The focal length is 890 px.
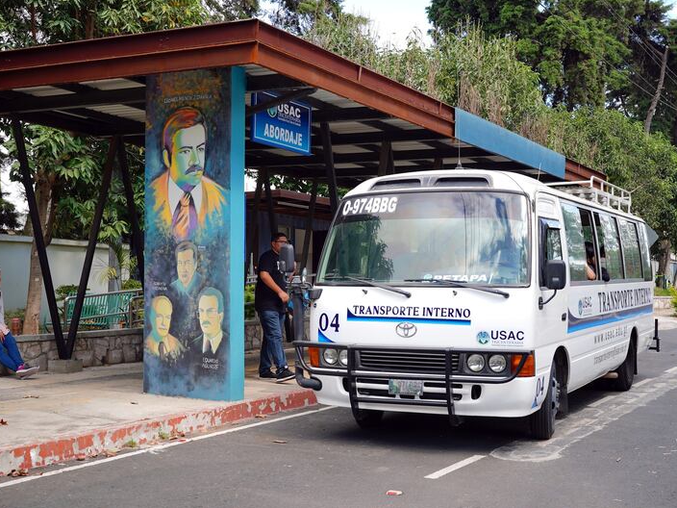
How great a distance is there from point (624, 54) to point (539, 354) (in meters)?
43.7

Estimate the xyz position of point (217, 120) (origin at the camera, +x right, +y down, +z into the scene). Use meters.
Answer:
(-1.40, -1.55, 10.31)

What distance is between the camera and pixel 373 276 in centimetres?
849

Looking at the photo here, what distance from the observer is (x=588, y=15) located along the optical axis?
45.4m

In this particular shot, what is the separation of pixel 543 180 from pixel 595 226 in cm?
985

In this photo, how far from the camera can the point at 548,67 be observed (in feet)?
132

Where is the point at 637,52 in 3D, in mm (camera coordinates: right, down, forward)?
(17150, -11573, 51232)

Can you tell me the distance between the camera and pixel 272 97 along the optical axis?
11.8 meters

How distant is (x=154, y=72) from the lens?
1016 centimetres

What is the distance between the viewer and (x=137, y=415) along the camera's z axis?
9.09 meters

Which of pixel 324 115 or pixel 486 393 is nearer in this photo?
pixel 486 393

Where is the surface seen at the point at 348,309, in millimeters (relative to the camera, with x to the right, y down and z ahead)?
(94, 515, 8282)

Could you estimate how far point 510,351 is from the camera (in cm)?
778

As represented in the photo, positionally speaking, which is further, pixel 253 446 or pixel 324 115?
pixel 324 115

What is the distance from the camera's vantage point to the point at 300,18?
3646 cm

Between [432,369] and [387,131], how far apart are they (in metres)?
7.28

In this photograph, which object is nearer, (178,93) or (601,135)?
(178,93)

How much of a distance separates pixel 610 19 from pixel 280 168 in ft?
110

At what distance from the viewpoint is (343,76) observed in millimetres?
11065

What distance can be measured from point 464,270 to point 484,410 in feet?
4.21

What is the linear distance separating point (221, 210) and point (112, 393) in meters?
2.60

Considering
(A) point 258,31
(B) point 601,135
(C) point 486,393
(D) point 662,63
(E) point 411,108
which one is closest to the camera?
(C) point 486,393

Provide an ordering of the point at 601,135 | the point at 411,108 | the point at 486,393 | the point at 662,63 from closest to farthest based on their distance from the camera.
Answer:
the point at 486,393 < the point at 411,108 < the point at 601,135 < the point at 662,63
